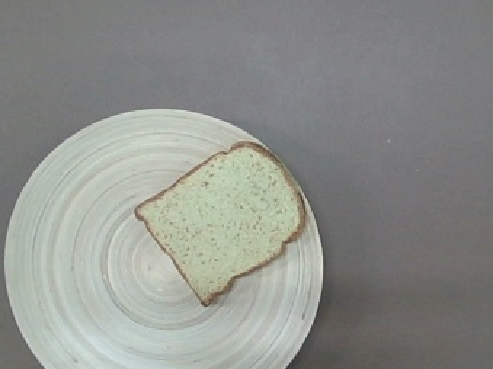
Is the bread located at x=224, y=221's width under 200 mm? Return a boolean. True
Let me check the distance from the plate located at x=101, y=315 to the bread located at x=224, y=221. Roughly 163 mm
